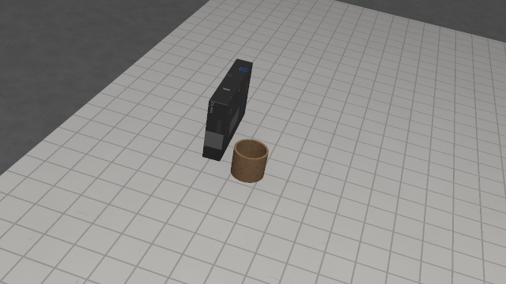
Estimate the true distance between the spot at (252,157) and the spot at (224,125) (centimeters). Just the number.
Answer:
4.6
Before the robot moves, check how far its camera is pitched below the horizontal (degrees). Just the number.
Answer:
34
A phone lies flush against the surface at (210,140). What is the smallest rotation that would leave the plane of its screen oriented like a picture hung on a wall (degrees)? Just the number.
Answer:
0
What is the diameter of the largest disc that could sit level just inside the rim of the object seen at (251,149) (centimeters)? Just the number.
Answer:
2.8
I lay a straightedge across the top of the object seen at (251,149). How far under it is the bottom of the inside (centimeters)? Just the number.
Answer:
2.5
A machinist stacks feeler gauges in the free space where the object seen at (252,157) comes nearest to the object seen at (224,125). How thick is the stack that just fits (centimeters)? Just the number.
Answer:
1.3
